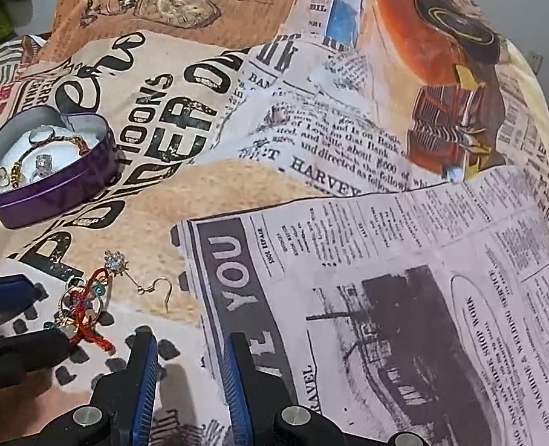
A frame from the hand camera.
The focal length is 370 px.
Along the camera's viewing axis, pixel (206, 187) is 20 cm out.
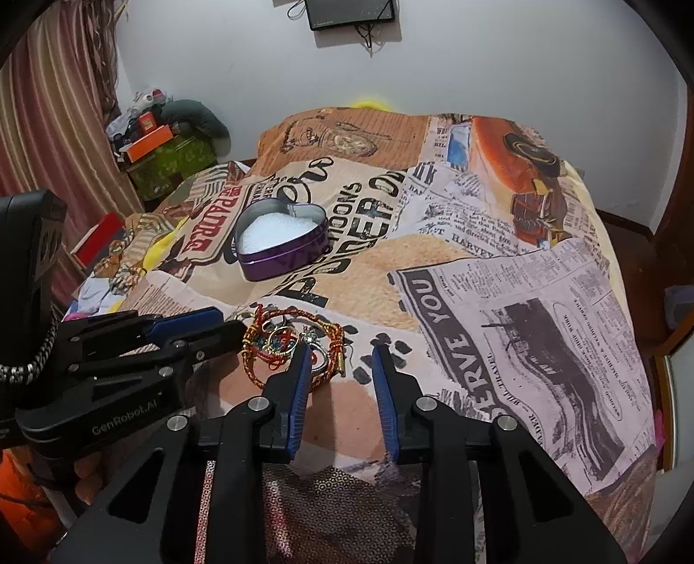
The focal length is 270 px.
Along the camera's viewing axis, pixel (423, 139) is 59 cm out.
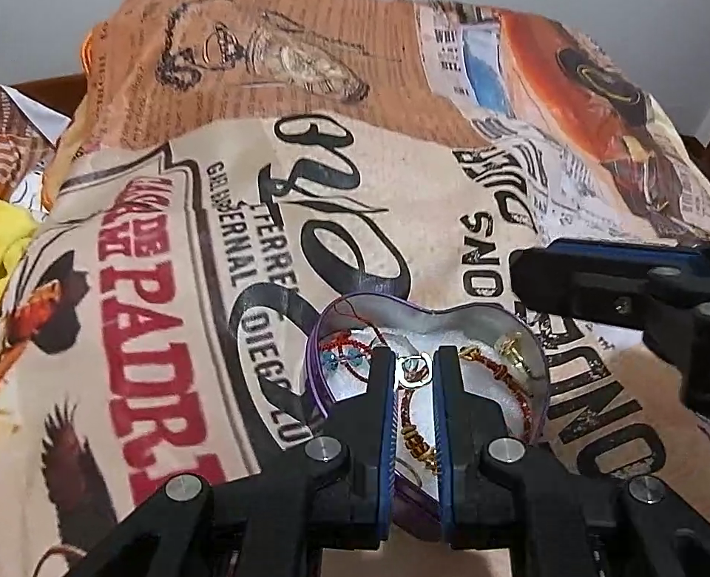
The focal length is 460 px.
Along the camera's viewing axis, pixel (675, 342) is 6 cm out.
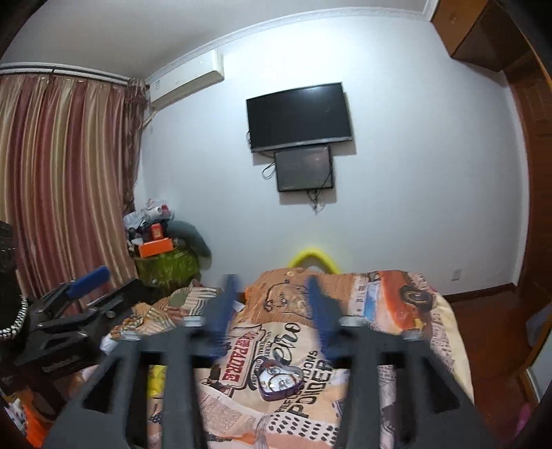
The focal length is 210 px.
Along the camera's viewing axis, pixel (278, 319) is 64 cm out.
